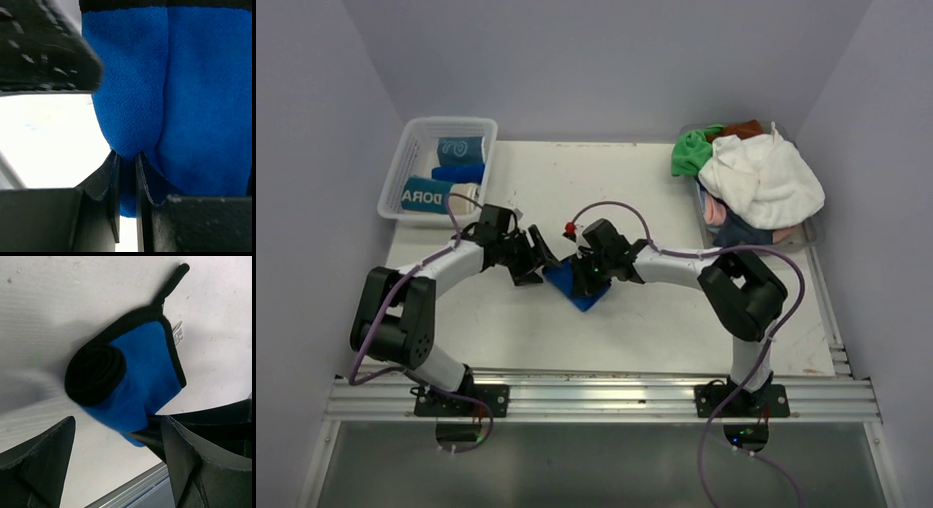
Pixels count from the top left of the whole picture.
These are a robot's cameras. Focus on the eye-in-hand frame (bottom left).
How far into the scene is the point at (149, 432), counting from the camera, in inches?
7.7 in
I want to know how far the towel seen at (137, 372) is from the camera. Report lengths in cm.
19.1 cm
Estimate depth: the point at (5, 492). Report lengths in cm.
6.3 cm
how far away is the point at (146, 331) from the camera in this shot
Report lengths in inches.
7.1 in
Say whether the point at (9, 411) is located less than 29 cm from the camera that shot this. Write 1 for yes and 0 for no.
1
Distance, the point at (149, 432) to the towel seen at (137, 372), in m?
0.060 m
